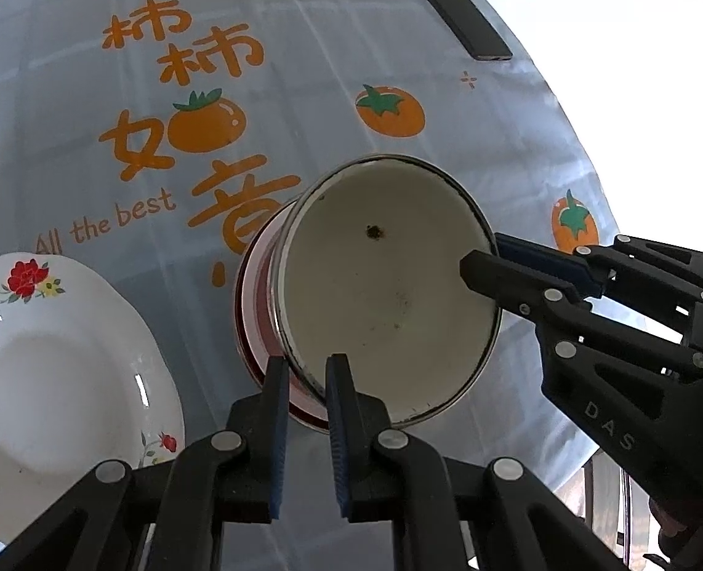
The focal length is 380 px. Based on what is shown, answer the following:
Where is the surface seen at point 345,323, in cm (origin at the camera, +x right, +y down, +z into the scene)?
(-0.3, 1.7, 17.4)

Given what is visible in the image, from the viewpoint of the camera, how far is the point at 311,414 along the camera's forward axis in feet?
0.531

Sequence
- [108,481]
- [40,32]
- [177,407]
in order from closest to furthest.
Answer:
[108,481], [177,407], [40,32]

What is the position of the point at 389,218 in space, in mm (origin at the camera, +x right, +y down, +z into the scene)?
(19, -32, 177)

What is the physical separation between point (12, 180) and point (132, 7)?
193 millimetres

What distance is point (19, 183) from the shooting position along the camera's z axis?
18.0cm

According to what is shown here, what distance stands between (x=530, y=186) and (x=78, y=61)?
42.0 centimetres

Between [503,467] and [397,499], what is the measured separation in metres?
0.025

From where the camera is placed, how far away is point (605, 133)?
1.042m

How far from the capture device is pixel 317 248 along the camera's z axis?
0.170 m

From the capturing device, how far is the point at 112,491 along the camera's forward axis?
0.057 m

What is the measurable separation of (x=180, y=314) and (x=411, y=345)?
0.440ft

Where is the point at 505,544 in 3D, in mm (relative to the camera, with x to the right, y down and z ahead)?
(31, 49, 56)

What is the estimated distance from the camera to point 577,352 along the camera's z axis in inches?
3.95

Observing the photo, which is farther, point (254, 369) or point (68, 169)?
point (68, 169)

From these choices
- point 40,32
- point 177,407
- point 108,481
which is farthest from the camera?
point 40,32

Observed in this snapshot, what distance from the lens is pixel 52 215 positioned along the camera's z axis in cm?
18.8

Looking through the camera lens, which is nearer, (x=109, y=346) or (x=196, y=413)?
(x=109, y=346)

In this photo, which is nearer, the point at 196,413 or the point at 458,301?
the point at 458,301

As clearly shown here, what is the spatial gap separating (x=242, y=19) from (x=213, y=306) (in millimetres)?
249

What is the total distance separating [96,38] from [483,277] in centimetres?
34.1

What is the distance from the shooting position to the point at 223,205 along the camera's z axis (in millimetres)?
229

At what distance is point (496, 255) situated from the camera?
16.4cm
